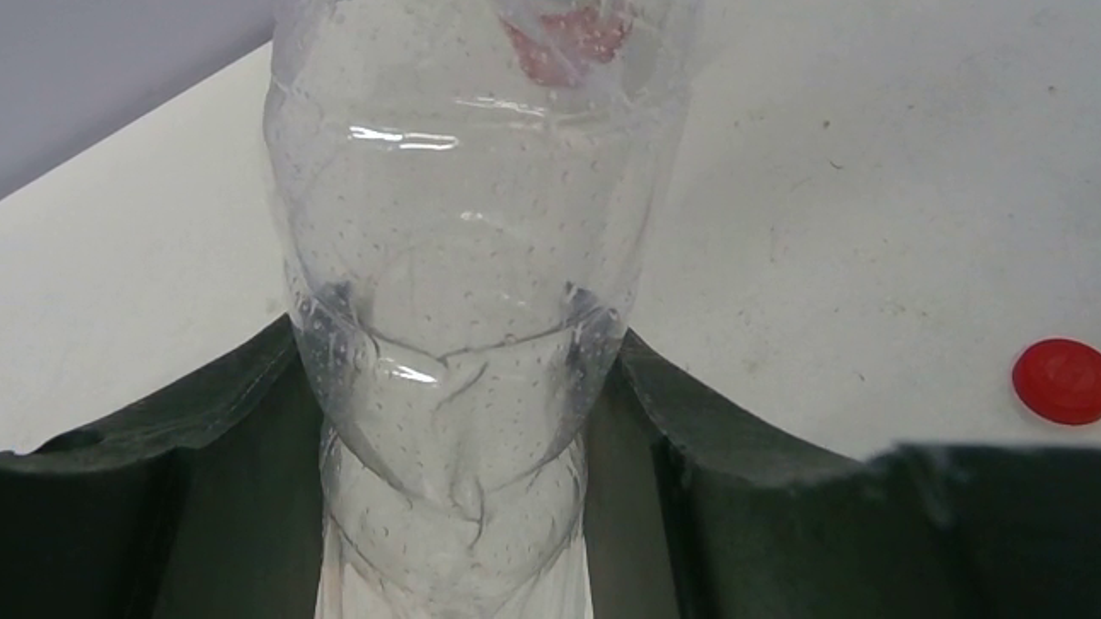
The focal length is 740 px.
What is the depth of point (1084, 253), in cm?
31.5
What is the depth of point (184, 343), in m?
0.437
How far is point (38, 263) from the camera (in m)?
0.521
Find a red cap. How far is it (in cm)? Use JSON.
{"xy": [1064, 376], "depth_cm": 28.2}
